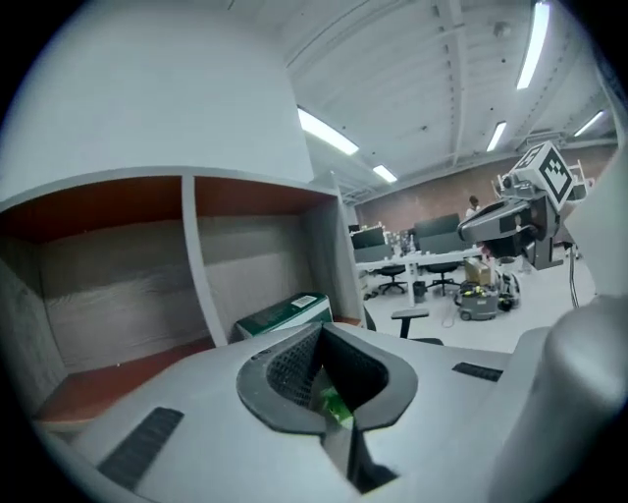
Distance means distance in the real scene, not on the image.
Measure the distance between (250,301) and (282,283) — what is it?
3.29 inches

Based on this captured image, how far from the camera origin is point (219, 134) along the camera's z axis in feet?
0.842

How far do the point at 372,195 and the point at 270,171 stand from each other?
5320 millimetres

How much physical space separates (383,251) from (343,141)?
1.701 meters

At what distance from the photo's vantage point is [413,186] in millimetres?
4090

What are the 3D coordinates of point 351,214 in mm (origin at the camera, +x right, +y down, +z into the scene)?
(1253, -1319, 5154)

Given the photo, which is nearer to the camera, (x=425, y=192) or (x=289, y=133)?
(x=289, y=133)

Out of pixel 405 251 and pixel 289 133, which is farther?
pixel 405 251

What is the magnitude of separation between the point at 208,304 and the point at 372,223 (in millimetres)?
5592

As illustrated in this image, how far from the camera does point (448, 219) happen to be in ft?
5.127

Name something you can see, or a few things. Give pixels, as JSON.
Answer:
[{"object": "pack", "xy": [285, 313]}]

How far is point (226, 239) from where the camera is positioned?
260 mm

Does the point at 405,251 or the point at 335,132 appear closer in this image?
the point at 335,132

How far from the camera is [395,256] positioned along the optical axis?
218.1cm

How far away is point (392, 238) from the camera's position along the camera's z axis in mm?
2267

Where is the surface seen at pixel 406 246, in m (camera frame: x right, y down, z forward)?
(1.464, -0.087, 2.204)

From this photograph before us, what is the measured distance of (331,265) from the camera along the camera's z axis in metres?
0.344

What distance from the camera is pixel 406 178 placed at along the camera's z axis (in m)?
4.051
